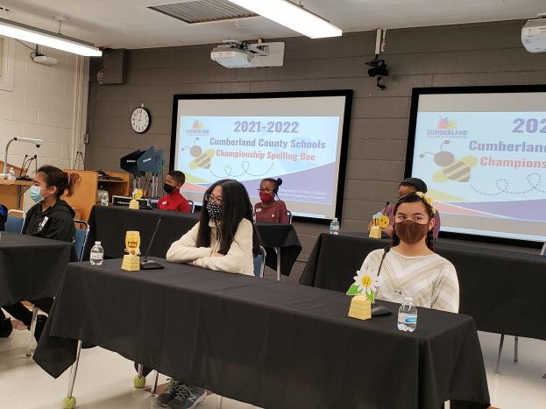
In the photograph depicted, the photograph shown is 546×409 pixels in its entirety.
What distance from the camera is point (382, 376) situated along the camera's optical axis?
199cm

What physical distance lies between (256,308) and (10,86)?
6163 mm

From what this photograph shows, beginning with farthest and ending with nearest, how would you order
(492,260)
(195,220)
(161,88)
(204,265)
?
(161,88)
(195,220)
(492,260)
(204,265)

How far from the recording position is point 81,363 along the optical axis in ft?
11.8

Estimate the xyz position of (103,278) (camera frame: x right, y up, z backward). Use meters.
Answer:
(-0.75, -0.33, -2.70)

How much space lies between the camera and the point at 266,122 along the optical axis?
23.3 ft

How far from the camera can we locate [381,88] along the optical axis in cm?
631

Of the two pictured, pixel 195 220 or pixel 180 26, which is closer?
pixel 195 220

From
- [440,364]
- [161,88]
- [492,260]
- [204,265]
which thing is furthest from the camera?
[161,88]

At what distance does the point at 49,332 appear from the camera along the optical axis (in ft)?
9.14

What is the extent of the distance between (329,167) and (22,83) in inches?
154

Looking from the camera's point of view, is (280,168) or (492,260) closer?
(492,260)

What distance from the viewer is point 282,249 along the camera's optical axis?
5.68 meters

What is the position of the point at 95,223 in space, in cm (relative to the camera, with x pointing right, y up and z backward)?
(-174, -19, -598)

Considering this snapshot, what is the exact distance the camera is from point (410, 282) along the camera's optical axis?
2599 millimetres

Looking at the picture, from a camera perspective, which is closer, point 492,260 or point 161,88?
point 492,260

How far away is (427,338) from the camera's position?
1.95 meters

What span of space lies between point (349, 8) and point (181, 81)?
2781mm

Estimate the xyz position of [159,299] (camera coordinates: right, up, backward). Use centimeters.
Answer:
(-46, -39, -252)

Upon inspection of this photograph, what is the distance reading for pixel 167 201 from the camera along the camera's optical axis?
6209mm

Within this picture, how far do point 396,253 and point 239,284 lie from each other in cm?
68

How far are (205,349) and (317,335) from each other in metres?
0.51

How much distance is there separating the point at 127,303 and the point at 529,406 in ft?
7.68
